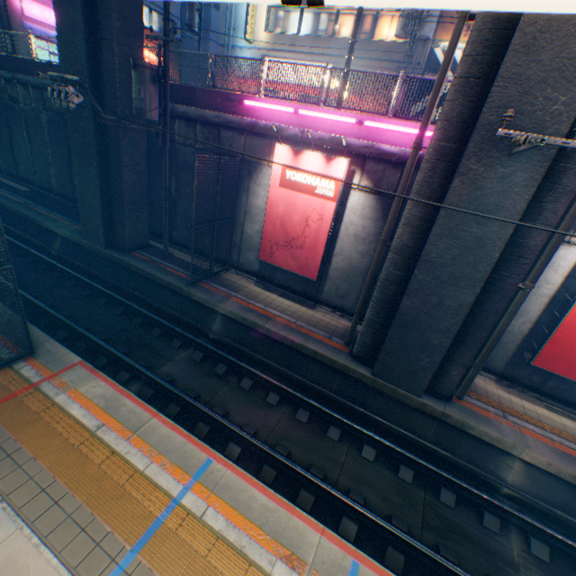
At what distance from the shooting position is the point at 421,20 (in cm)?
1548

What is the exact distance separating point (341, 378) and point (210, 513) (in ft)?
18.0

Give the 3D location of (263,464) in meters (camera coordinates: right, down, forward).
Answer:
(-0.61, 4.34, 7.07)

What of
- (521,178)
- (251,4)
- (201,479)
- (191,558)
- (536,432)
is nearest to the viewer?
(191,558)

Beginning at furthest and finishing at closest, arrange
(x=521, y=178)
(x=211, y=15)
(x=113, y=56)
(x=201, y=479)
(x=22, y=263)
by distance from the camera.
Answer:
(x=211, y=15), (x=22, y=263), (x=113, y=56), (x=521, y=178), (x=201, y=479)

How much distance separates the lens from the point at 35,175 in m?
18.5

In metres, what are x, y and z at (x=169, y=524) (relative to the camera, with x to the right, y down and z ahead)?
(-1.92, 3.84, 4.68)

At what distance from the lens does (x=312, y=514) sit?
249 inches

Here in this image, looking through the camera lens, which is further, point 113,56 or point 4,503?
point 113,56

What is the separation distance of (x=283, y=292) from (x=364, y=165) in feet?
19.3

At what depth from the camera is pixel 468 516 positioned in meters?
6.92

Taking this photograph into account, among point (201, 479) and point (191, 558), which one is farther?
point (201, 479)

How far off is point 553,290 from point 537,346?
1.68 m

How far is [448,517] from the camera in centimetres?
681

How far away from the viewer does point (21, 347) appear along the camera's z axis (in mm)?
6793

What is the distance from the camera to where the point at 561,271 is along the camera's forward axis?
321 inches

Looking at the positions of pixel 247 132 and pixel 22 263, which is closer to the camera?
pixel 247 132

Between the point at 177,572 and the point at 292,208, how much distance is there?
9.62 metres

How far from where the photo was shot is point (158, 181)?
45.6 feet

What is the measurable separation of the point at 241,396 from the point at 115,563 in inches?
188

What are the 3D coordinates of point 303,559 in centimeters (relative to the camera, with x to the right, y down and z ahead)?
(25, 436, 462)

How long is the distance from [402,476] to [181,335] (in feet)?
26.6

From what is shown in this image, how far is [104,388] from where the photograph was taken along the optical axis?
22.0 feet
